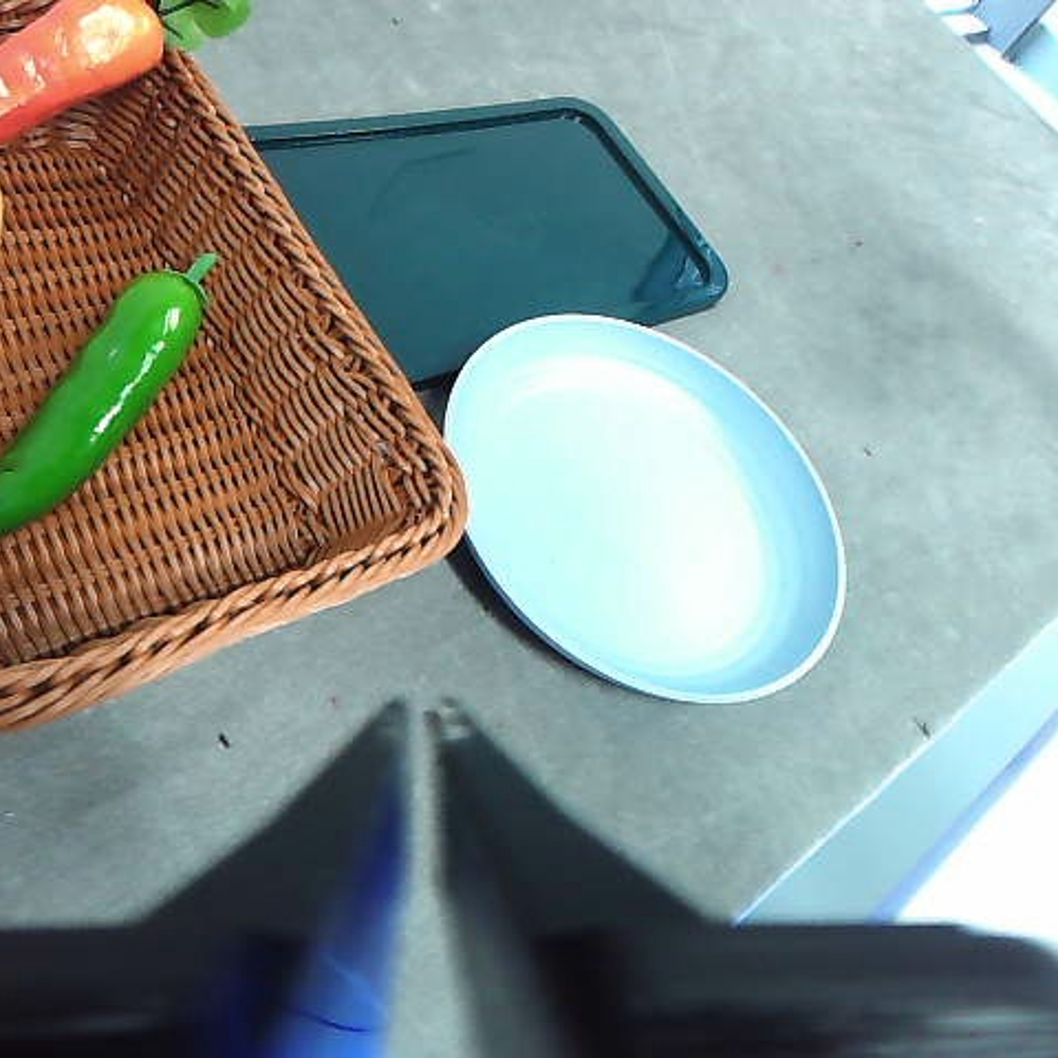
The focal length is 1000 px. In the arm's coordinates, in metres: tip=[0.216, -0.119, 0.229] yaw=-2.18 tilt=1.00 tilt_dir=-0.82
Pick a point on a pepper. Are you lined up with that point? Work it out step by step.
Pepper: pixel (65, 415)
Spot straight below the gripper: (198, 1040)
Gap right in the image ≈ -0.074 m
Gap up in the image ≈ 0.184 m
Image right, in the arm's axes = (cos(yaw), sin(yaw)) = (cos(-2.18), sin(-2.18)) = (-0.572, -0.820)
Image up, in the arm's axes = (-sin(yaw), cos(yaw)) = (0.820, -0.572)
Move = gap right × image right + gap up × image up = -0.074 × (-0.572, -0.820) + 0.184 × (0.820, -0.572) = (0.193, -0.045) m
Target = tip + move = (0.216, -0.119) + (0.193, -0.045) = (0.409, -0.164) m
Distance to move = √(0.193² + (-0.045)²) = 0.198 m
Lined up (within 0.02 m)? 0.198 ≥ 0.02, so no
